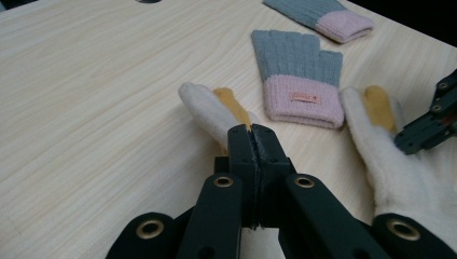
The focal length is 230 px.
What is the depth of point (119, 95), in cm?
24.3
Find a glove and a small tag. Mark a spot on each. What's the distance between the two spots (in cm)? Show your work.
Glove: pixel (300, 68), depth ≈ 27.5 cm
Small tag: pixel (298, 96), depth ≈ 24.3 cm
Gap across the image ≈ 3.9 cm
Depth gap = 27.5 − 24.3 = 3.2 cm
Straight-line distance = √(gap across the image² + depth gap²) = √(3.9² + 3.2²) = 5.0 cm
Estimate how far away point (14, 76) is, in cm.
24.4
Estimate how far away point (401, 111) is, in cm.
25.7
